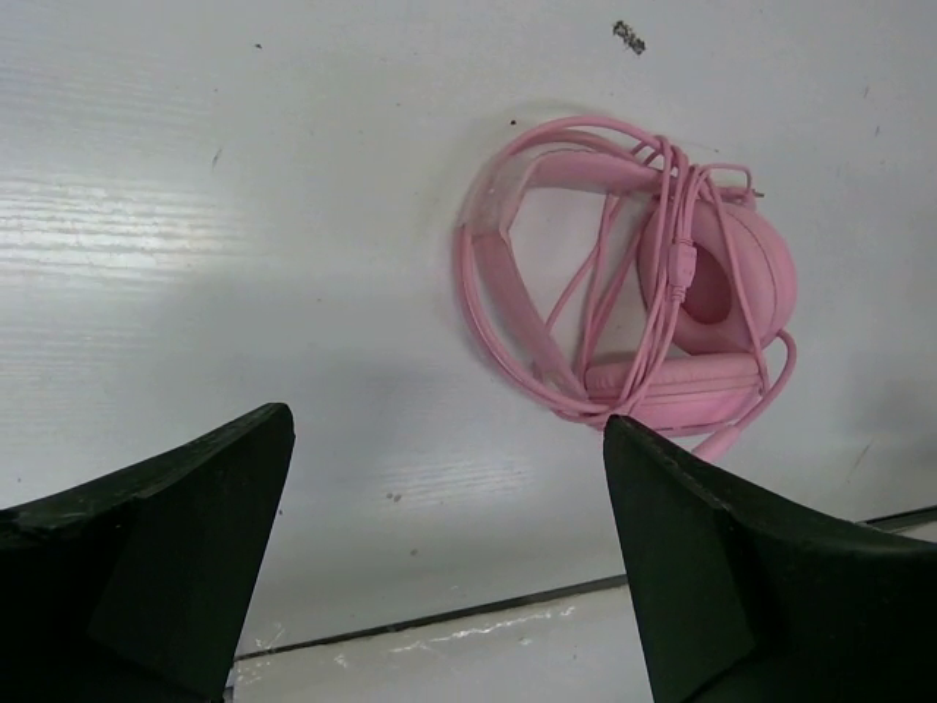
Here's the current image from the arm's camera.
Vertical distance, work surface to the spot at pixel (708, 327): 6.0 cm
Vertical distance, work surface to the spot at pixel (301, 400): 0.0 cm
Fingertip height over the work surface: 18.7 cm
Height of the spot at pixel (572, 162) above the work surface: 4.0 cm
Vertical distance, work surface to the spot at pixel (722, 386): 9.2 cm
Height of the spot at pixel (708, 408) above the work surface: 9.0 cm
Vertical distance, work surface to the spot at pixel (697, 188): 7.0 cm
